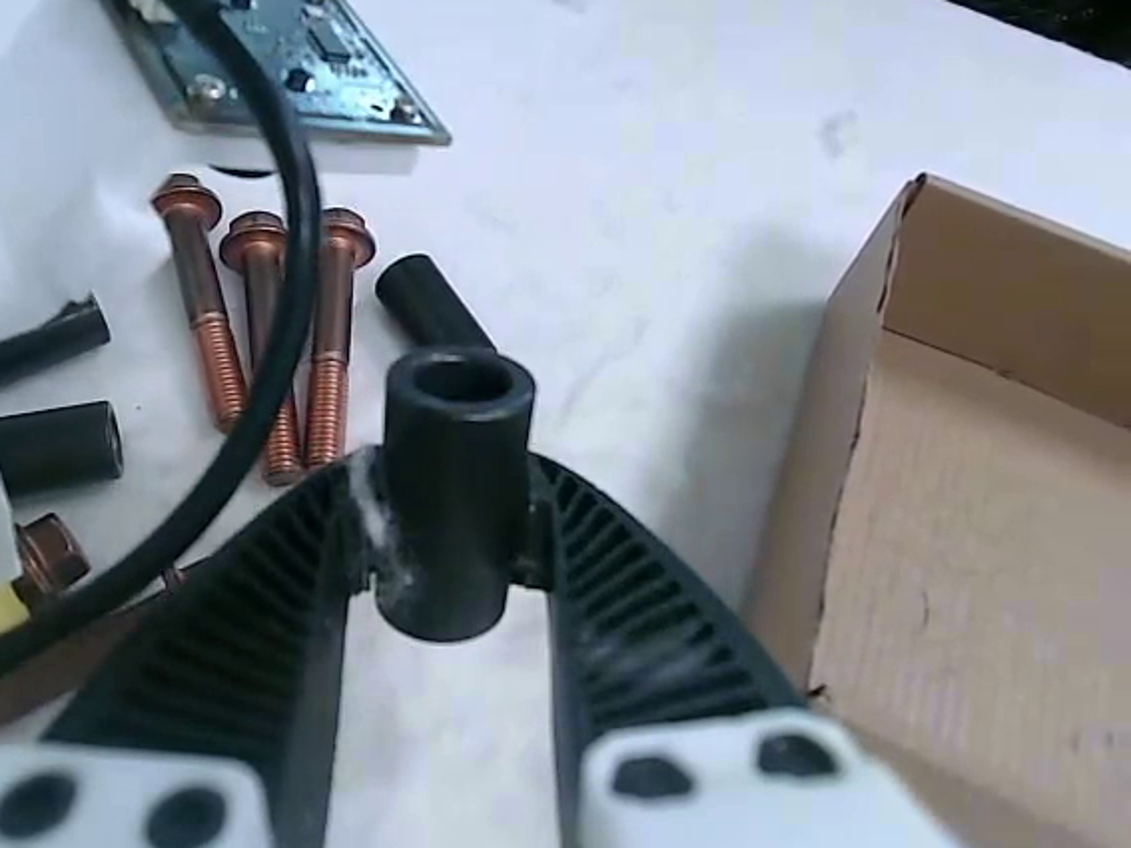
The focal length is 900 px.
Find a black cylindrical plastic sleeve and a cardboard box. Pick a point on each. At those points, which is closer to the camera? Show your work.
Black cylindrical plastic sleeve: at (423, 577), depth ≈ 12.8 cm
Cardboard box: at (942, 587), depth ≈ 22.3 cm
Comparison: 12.8 < 22.3
Answer: black cylindrical plastic sleeve
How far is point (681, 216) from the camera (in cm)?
29.8
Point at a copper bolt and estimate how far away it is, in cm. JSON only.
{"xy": [250, 248], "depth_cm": 24.6}
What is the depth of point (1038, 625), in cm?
22.1
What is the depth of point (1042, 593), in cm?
22.6
